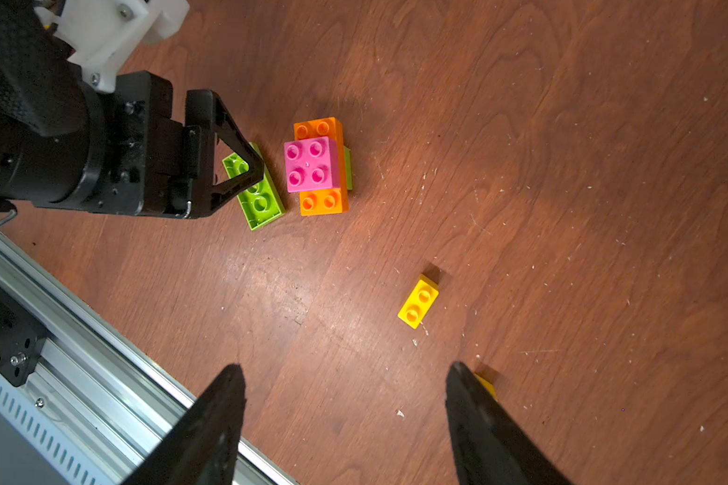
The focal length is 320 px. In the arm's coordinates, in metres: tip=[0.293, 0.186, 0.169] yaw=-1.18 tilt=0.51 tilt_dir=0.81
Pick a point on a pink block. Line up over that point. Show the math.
Pink block: pixel (318, 167)
Spot straight below the gripper: (393, 272)
Gap right in the picture: about -0.044 m
Gap up in the picture: about 0.072 m
Picture right, in the arm's axes = (cos(yaw), sin(yaw)) = (cos(-1.18), sin(-1.18)) = (0.381, -0.925)
Picture up, in the arm's axes = (-sin(yaw), cos(yaw)) = (0.925, 0.381)
Move = gap right * picture right + gap up * picture up = -0.044 * (0.381, -0.925) + 0.072 * (0.925, 0.381) = (0.050, 0.068) m
Goal = tip + move = (0.293, 0.186) + (0.050, 0.068) = (0.343, 0.254) m
Distance to move = sqrt(0.050^2 + 0.068^2) = 0.084 m
Already lined up (within 0.02 m)? 0.084 >= 0.02, so no
